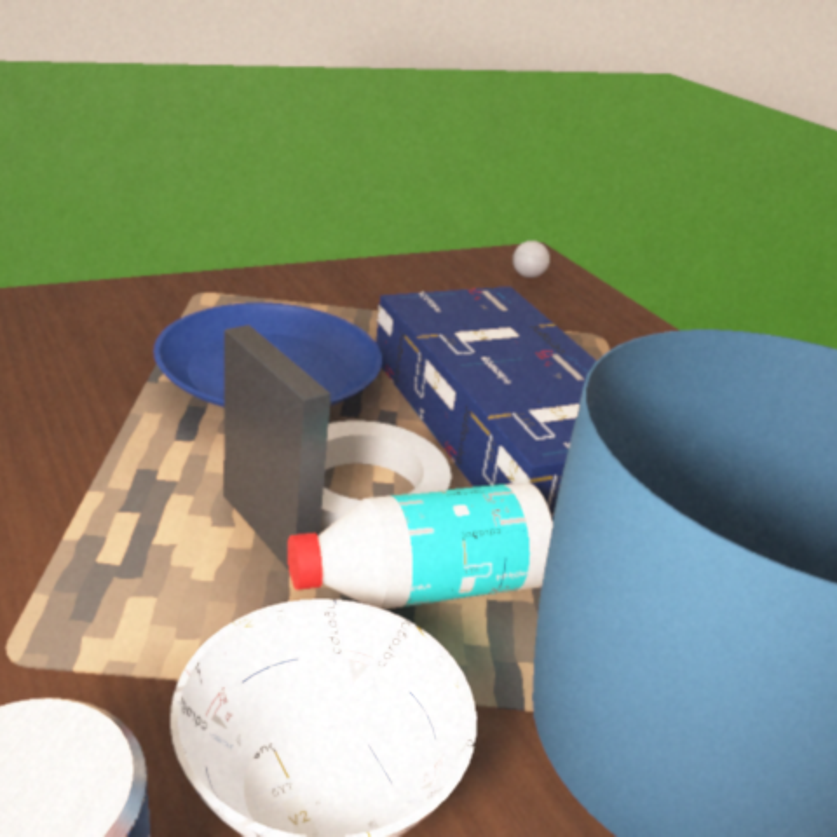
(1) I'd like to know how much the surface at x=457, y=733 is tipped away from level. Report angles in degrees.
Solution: 69°
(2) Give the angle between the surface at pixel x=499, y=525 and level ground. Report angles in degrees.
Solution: 35°
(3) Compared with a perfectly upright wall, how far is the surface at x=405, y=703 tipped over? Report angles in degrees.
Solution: 30°
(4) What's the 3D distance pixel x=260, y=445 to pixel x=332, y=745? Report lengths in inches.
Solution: 7 inches
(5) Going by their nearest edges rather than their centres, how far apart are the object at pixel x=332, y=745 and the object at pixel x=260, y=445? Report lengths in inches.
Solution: 3 inches
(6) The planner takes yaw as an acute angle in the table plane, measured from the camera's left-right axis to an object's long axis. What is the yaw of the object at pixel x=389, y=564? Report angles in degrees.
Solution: 18°
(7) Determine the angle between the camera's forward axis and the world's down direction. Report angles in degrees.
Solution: 59°
